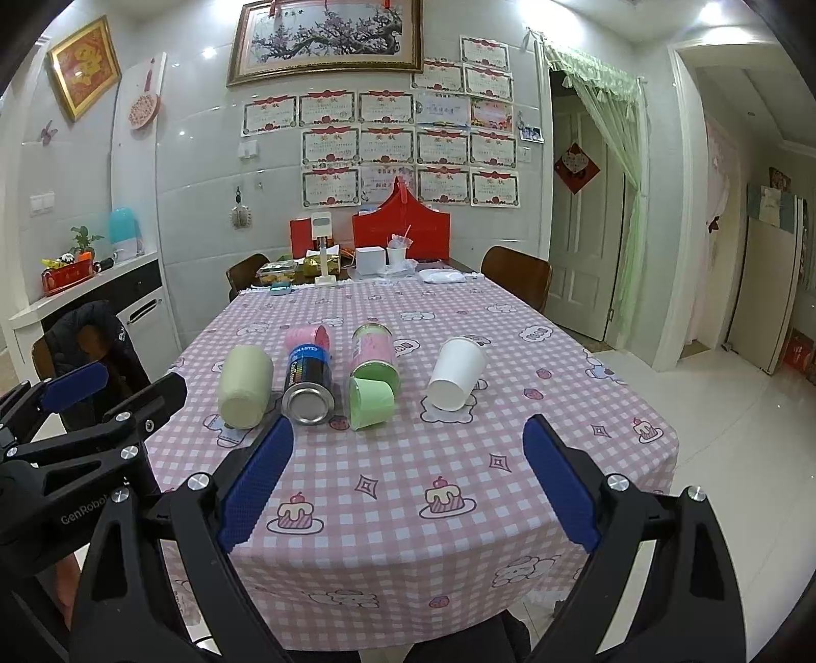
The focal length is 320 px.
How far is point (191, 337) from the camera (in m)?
1.456
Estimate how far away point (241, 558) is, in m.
0.195
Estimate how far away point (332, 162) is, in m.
1.278
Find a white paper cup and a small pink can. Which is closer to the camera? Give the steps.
White paper cup: at (460, 364), depth ≈ 40.0 cm
Small pink can: at (372, 341), depth ≈ 44.3 cm
Depths: 40.0 < 44.3
Closer to the camera: white paper cup
